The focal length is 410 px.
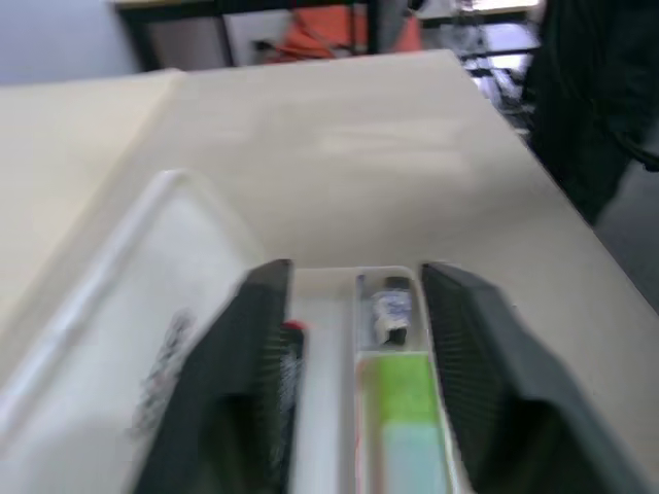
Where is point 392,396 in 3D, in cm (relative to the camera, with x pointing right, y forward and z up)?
(3.0, 19.2, -7.0)

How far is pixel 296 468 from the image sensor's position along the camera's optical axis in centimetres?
16.8

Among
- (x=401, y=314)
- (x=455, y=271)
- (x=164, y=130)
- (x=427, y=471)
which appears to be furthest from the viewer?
(x=164, y=130)

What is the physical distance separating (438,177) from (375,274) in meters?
0.133

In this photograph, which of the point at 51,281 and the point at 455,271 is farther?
the point at 51,281

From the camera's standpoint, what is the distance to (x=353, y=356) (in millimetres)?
210

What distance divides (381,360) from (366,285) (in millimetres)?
55

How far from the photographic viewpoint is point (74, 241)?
304mm

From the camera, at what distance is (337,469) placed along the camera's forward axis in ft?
0.546

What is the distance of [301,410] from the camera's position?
189 millimetres

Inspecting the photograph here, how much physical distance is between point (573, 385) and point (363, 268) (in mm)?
197

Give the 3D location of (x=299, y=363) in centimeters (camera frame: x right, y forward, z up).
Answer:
(-1.5, 20.5, -5.8)

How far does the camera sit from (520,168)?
355mm

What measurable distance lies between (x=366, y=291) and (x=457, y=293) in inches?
6.56

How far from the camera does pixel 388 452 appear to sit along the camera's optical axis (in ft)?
0.565

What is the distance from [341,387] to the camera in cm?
19.7

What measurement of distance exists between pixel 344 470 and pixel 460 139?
13.03 inches

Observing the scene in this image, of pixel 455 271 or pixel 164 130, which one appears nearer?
pixel 455 271

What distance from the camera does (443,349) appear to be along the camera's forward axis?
86 mm

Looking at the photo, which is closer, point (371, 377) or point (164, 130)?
point (371, 377)

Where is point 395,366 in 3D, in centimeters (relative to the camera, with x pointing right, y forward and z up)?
(3.4, 20.4, -6.0)

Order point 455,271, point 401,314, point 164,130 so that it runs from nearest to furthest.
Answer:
point 455,271 → point 401,314 → point 164,130

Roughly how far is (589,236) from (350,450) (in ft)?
0.740
